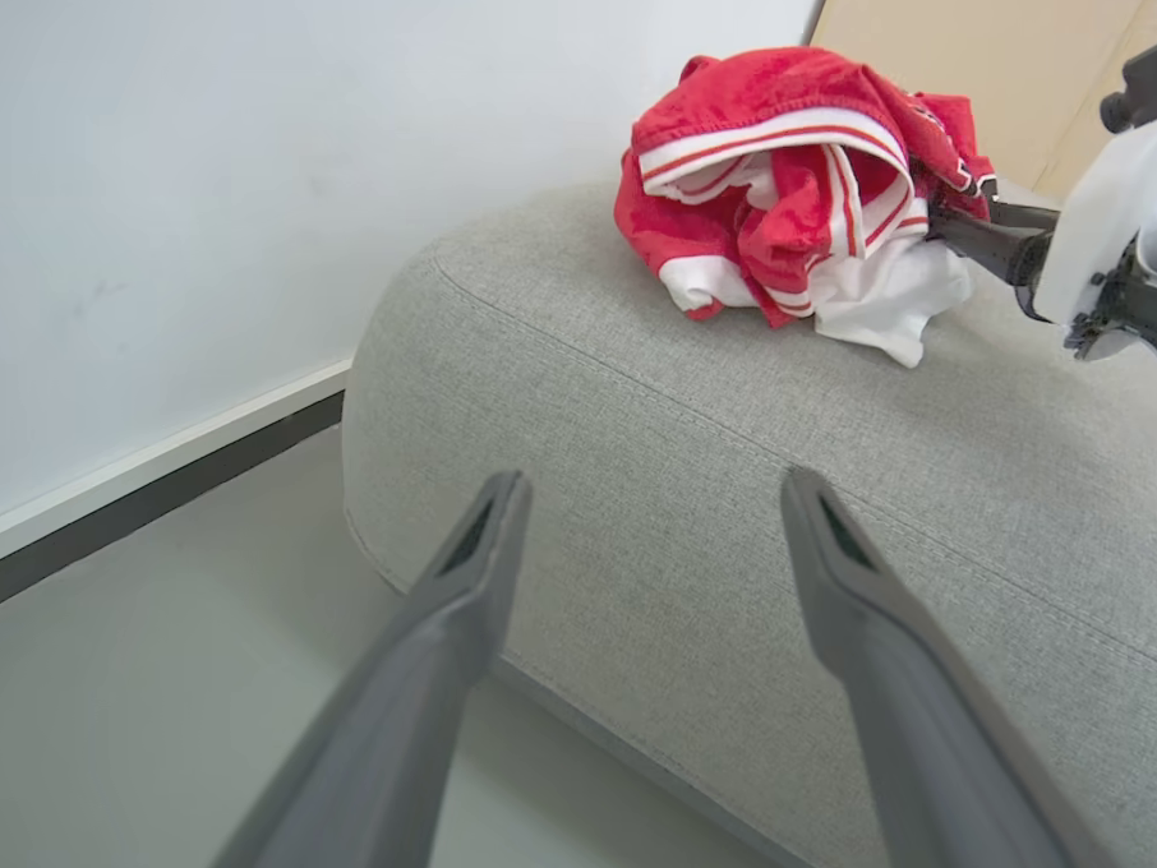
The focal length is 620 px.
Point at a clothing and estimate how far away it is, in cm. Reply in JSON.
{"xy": [789, 160], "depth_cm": 29.9}
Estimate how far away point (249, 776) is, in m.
0.403
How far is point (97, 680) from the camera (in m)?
0.420
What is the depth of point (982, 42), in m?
1.165
